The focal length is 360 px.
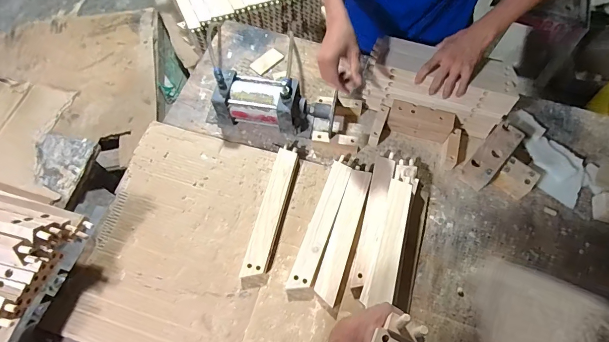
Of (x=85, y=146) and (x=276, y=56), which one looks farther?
(x=276, y=56)

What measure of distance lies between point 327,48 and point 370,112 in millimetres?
251

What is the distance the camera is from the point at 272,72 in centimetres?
93.5

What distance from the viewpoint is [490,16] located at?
0.670 m

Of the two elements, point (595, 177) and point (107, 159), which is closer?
point (595, 177)

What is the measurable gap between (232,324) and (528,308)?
0.563 meters

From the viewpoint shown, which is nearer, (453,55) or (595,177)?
(453,55)

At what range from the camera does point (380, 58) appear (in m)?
0.753

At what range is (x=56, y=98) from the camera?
0.808 meters

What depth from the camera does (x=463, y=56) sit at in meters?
0.691

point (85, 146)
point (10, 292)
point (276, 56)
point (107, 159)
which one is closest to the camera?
point (10, 292)

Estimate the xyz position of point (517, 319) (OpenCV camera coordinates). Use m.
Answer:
(0.404, 0.282, 0.665)

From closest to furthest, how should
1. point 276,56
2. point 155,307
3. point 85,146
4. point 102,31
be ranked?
point 155,307 → point 85,146 → point 276,56 → point 102,31

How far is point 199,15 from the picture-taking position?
128.7cm

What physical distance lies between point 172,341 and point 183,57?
147.1cm

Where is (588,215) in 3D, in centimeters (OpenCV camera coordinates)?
(60.7, 9.4, 75.0)

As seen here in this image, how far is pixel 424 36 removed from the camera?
0.838 m

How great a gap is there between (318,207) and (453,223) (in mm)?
291

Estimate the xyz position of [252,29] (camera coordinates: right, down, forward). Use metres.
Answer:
(-0.147, -0.403, 1.016)

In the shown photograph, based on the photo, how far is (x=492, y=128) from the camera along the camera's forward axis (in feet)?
2.596

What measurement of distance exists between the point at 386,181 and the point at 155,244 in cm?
49.8

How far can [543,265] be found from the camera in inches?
27.88

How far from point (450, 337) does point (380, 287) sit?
6.77 inches
